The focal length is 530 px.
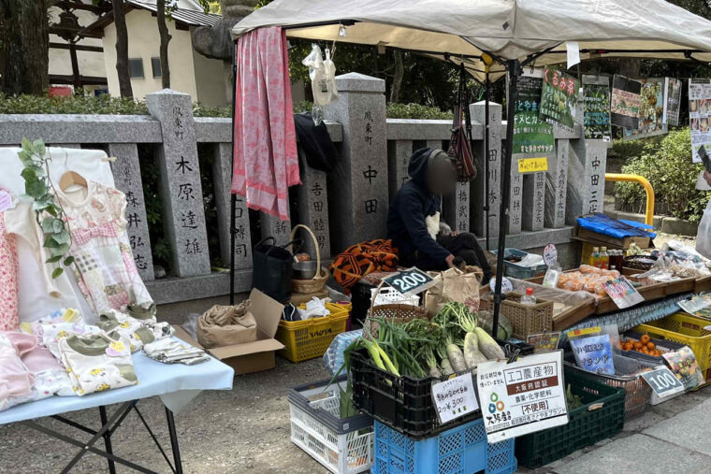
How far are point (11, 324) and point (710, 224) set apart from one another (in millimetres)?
6258

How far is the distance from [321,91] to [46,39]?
7.46 meters

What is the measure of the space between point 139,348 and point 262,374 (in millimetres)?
2154

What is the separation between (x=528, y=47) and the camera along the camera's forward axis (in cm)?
322

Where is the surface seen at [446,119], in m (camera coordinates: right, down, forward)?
(1.28, -1.66, 7.48)

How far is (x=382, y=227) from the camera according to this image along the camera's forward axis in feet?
20.1

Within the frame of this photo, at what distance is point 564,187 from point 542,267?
95.4 inches

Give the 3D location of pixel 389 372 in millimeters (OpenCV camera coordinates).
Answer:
(184, 729, 2859)

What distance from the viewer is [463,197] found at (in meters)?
6.92

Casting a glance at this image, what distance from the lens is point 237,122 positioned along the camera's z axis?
4.55 m

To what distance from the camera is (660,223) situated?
10.4m

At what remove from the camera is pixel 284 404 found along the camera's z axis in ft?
13.3

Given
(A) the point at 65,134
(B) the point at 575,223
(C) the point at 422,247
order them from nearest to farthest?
(A) the point at 65,134
(C) the point at 422,247
(B) the point at 575,223

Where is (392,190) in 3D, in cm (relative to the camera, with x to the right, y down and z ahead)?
(44, -56, 634)

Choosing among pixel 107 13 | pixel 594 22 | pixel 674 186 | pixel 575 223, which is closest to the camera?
pixel 594 22

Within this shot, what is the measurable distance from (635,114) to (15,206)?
5.11 metres

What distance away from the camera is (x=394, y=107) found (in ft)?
23.7

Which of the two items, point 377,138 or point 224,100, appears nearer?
point 377,138

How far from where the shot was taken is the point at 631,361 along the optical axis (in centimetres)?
416

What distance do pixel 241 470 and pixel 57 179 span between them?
6.50 feet

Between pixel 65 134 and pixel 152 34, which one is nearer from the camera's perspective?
pixel 65 134

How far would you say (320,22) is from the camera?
145 inches

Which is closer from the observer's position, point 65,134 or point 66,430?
point 66,430
